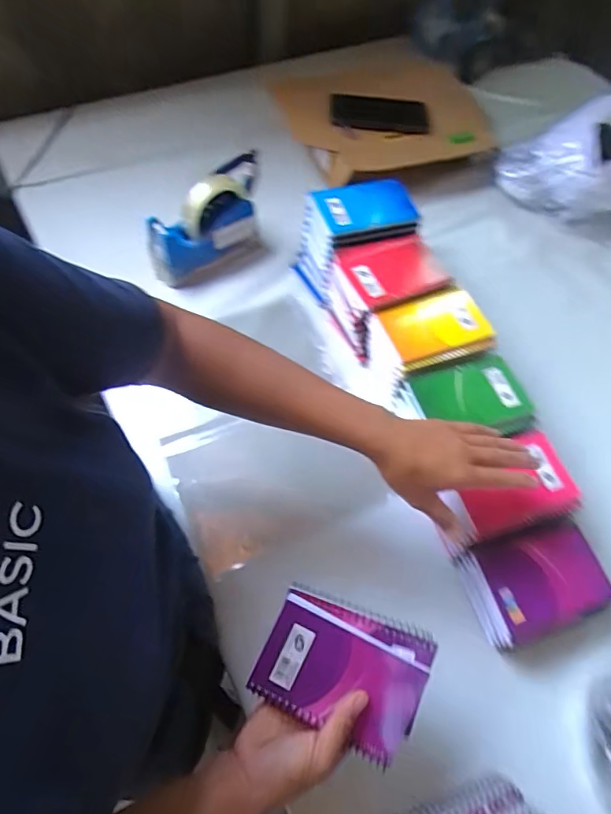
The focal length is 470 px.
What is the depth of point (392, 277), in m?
0.593
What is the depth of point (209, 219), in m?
0.635
